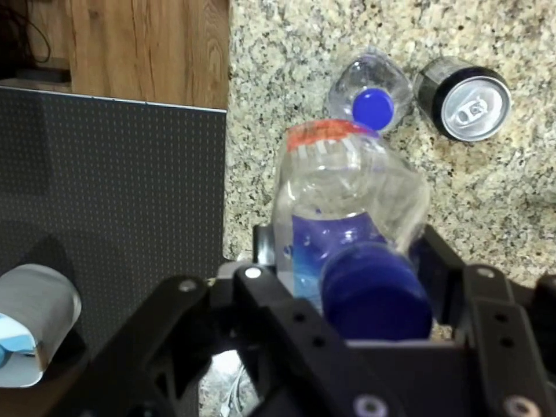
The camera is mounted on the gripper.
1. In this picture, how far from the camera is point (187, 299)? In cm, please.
The estimated depth of point (187, 299) from the camera is 10.9 cm.
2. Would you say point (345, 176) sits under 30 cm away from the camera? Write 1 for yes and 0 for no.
1
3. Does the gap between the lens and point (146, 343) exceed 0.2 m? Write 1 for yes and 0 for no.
0
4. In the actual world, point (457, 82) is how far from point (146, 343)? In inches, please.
The distance separating point (457, 82) and point (146, 343) is roughly 13.6 in.
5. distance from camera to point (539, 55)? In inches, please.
Seen from the camera, point (539, 55) lies at a depth of 17.5 in.
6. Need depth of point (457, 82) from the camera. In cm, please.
Looking through the camera, point (457, 82) is about 35.7 cm away.
